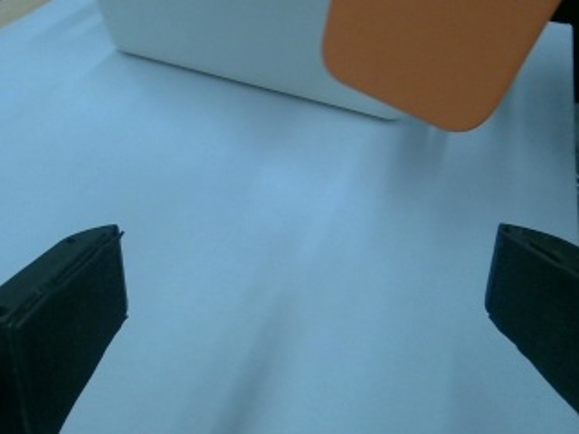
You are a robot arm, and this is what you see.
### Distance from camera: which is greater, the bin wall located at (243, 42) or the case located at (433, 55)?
bin wall

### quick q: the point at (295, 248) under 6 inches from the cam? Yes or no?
no

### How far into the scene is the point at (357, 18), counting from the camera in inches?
6.1

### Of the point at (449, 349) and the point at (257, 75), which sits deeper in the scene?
point at (257, 75)

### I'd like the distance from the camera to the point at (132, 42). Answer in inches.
12.6

